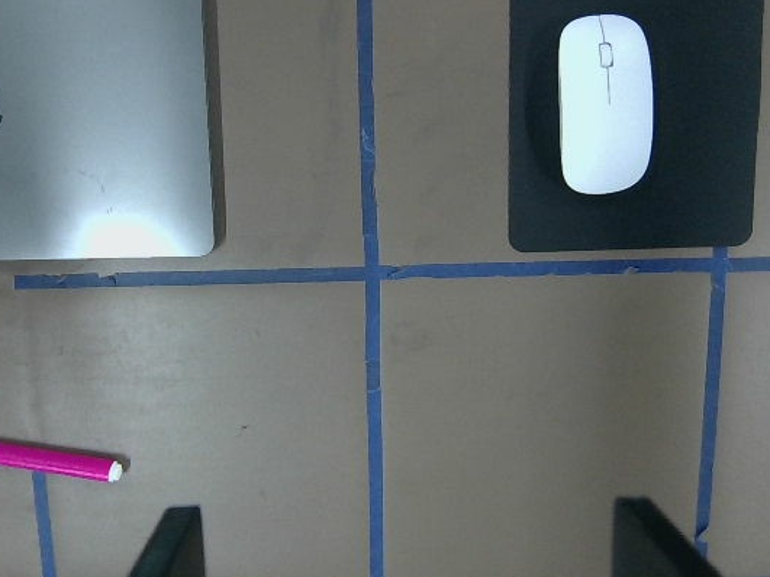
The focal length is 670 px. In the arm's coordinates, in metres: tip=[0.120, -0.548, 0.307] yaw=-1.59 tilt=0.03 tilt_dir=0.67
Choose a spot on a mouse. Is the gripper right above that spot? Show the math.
Mouse: pixel (603, 55)
Spot straight below the gripper: (381, 318)
Gap right in the image ≈ 0.142 m
Gap up in the image ≈ 0.167 m
Image right, in the arm's axes = (cos(yaw), sin(yaw)) = (cos(-1.59), sin(-1.59)) = (-0.019, -1.000)
Image up, in the arm's axes = (-sin(yaw), cos(yaw)) = (1.000, -0.019)
Move = gap right × image right + gap up × image up = 0.142 × (-0.019, -1.000) + 0.167 × (1.000, -0.019) = (0.164, -0.145) m
Goal = tip + move = (0.120, -0.548) + (0.164, -0.145) = (0.284, -0.693) m
Distance to move = √(0.164² + (-0.145)²) = 0.219 m
Lined up (within 0.02 m)? 0.219 ≥ 0.02, so no
